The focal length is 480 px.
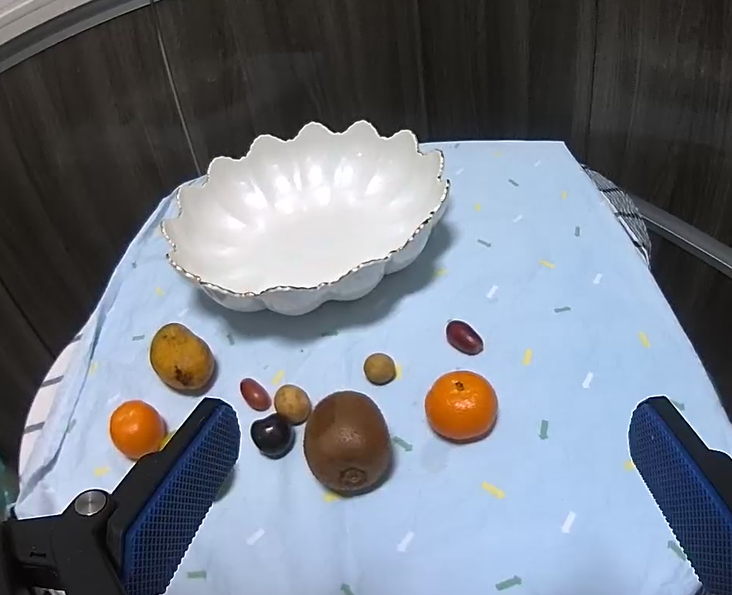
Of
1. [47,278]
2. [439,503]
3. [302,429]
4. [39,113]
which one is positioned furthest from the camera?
[47,278]

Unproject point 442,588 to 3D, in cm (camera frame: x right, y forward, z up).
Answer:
(3.7, 22.9, -16.5)

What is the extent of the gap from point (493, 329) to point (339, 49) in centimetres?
57.2

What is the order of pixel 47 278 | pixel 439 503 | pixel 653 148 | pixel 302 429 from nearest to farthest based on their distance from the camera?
pixel 439 503 < pixel 302 429 < pixel 653 148 < pixel 47 278

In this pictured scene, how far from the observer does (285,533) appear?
0.887 ft

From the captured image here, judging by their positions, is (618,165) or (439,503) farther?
(618,165)

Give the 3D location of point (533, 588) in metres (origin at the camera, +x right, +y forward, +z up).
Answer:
(0.086, 0.217, -0.164)

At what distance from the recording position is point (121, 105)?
23.00 inches

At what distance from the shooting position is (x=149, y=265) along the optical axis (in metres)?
0.496

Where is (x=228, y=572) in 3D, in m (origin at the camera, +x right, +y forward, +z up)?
(-0.091, 0.253, -0.171)

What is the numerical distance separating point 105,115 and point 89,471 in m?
0.499

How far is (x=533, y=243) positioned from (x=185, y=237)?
0.341 m

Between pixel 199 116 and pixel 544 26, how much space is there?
1.694 ft

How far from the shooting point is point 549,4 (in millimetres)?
492

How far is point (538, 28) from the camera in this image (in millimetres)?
531

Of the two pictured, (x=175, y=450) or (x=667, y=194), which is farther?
(x=667, y=194)

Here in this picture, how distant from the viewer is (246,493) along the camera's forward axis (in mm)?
295

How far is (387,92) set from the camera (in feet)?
2.637

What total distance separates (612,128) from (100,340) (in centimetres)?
63.6

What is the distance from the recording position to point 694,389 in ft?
0.901

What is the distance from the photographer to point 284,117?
2.409ft

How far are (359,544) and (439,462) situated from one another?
0.243 feet
